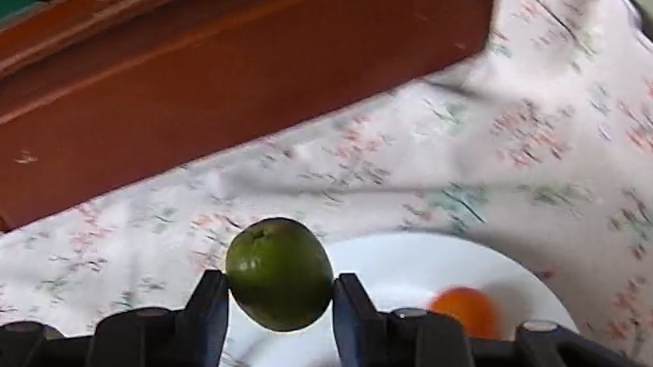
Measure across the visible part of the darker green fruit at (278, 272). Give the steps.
True span: about 2.8 cm
Endpoints: (252, 225), (307, 325)
Span in pixels = sqrt((307 - 252)^2 + (325 - 225)^2) = 114 px
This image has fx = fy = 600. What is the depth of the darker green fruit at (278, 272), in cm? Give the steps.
Depth = focal length * true span / span in pixels = 600 * 2.8 / 114 = 14.7 cm
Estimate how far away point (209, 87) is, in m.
0.39
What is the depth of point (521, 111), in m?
0.35
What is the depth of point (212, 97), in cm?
39.3
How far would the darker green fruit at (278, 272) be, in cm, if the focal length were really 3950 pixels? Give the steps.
Depth = focal length * true span / span in pixels = 3950 * 2.8 / 114 = 97.0 cm
